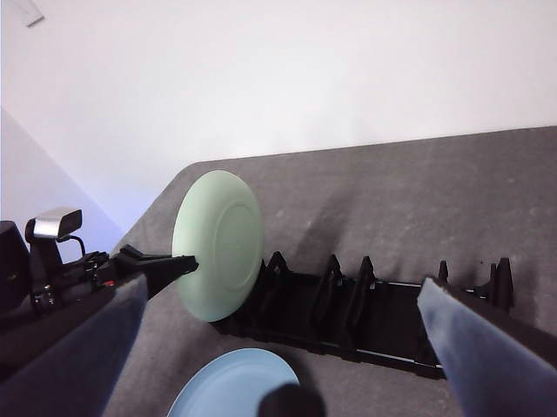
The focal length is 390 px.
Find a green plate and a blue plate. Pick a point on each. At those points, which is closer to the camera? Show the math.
Green plate: at (218, 244), depth: about 47.5 cm
Blue plate: at (236, 386), depth: about 54.6 cm
Depths: 47.5 < 54.6
Closer: green plate
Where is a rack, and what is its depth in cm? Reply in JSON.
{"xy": [348, 314], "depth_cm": 46.7}
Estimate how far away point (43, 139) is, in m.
1.370
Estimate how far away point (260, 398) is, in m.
0.519
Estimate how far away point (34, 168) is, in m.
1.386
